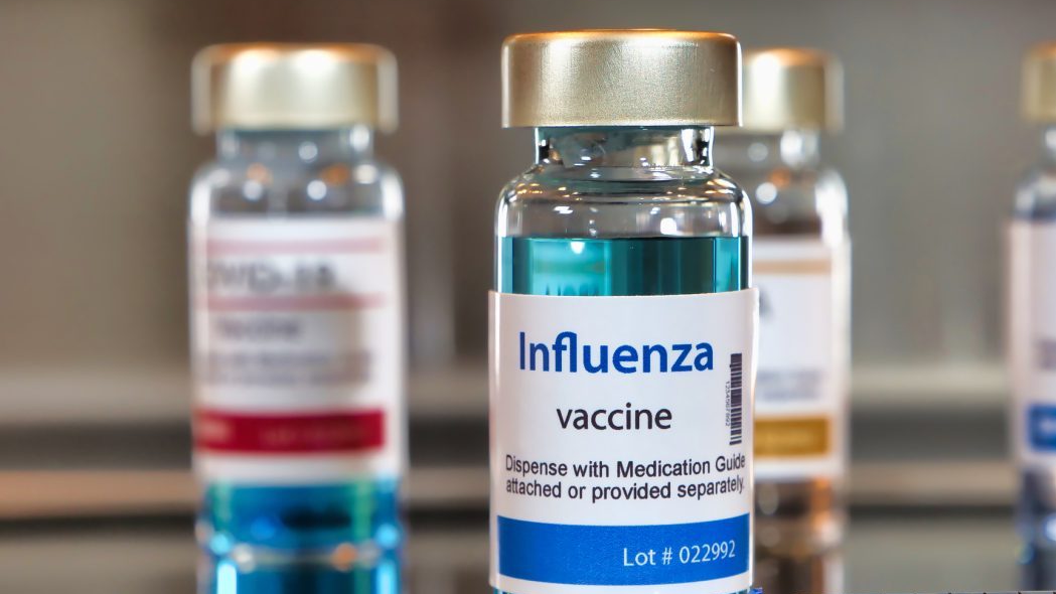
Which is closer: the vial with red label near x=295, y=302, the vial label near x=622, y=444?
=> It looks like the vial label is nearer.
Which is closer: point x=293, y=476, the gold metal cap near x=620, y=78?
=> It looks like the gold metal cap near x=620, y=78 is nearer.
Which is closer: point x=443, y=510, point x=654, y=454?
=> It looks like point x=654, y=454 is nearer.
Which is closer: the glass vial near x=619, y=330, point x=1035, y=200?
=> It looks like the glass vial near x=619, y=330 is nearer.
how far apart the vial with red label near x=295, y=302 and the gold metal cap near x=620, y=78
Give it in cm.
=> Roughly 8.2 cm in a straight line.
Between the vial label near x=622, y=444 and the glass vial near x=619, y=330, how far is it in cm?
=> About 1.0 cm apart.
